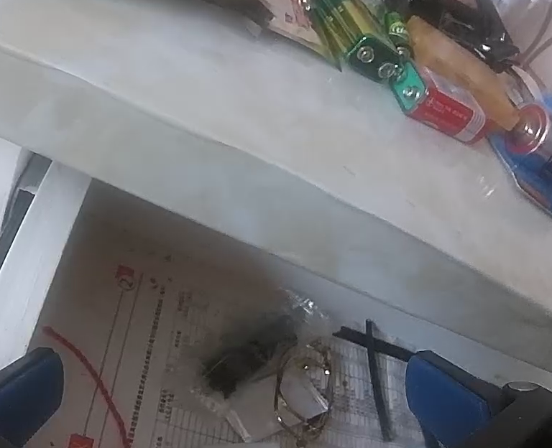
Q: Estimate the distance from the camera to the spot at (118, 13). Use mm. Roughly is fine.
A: 159 millimetres
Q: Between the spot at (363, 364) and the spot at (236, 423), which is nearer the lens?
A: the spot at (236, 423)
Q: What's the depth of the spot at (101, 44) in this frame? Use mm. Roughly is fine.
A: 144 millimetres
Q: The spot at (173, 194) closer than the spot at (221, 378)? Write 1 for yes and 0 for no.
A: 1
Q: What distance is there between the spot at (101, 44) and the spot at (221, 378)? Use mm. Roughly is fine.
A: 174 millimetres
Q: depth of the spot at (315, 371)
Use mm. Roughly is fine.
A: 296 millimetres
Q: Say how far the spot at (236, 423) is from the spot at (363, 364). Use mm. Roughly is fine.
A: 104 millimetres
